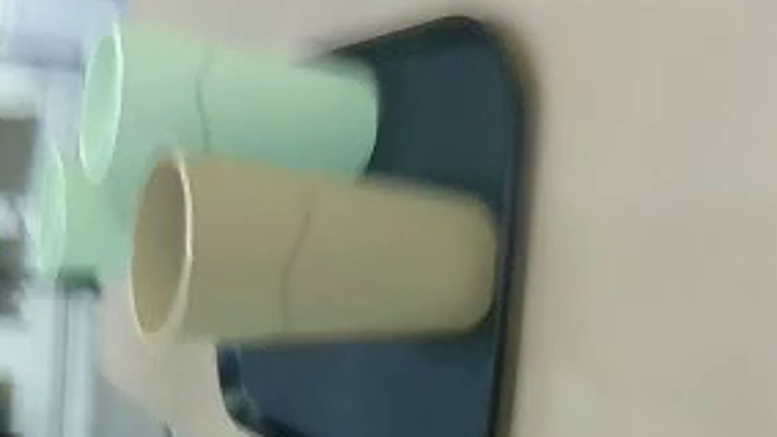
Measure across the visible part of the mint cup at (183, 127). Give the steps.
True size ≈ 16.8 cm
Edge pixels: (83, 111), (368, 158)
Size in pixels = √((368 - 83)² + (158 - 111)²) = 289 px
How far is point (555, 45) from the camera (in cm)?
43.1
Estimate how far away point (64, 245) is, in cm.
60.2
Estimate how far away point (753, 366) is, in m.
0.338
